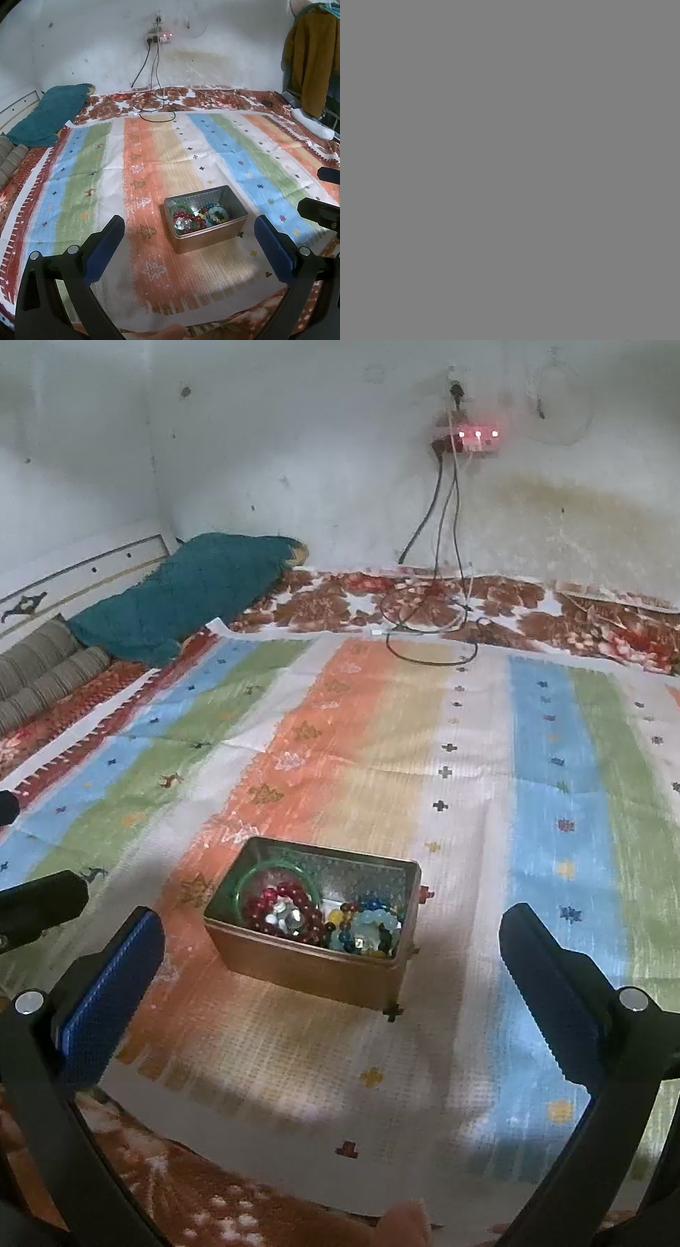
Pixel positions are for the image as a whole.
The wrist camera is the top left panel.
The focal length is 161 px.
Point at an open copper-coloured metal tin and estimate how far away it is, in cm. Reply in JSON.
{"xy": [207, 240], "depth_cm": 27.4}
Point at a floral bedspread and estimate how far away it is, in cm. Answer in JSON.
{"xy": [186, 99], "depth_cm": 95.5}
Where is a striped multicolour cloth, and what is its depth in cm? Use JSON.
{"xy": [211, 156], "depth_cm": 52.7}
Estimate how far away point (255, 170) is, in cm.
49.2
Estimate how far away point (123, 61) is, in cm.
82.8
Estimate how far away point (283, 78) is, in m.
1.147
